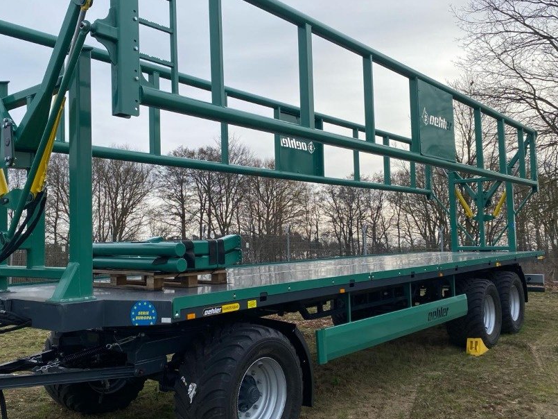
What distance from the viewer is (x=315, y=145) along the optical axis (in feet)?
24.0

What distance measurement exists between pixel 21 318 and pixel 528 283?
8.73m

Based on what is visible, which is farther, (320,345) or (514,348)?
(514,348)

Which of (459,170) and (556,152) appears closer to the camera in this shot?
(459,170)

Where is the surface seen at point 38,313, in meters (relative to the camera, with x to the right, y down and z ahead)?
(-1.43, 0.62, 3.17)

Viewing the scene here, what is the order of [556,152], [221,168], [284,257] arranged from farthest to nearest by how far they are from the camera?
[556,152], [284,257], [221,168]

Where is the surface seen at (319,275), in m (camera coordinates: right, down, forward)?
(0.34, 0.56, 4.67)

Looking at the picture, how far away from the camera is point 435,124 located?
636 centimetres

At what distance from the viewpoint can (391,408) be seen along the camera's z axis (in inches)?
197

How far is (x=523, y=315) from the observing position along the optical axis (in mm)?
9041

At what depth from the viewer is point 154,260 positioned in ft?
12.1

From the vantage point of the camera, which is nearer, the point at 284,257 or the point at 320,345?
the point at 320,345

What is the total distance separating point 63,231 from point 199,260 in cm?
2123

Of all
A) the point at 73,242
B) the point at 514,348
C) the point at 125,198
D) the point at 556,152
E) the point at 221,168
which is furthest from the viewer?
the point at 125,198

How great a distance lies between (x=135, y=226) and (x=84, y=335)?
23.6 meters

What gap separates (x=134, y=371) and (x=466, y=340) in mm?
5208

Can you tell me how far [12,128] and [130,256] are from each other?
124cm

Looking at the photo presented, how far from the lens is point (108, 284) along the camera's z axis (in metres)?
4.24

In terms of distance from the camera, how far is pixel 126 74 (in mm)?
3027

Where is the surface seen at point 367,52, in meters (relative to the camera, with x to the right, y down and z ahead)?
(0.85, -1.52, 5.27)

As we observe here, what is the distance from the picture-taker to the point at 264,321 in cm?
396

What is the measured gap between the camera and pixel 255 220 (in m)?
27.6

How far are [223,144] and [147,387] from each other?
2638 mm
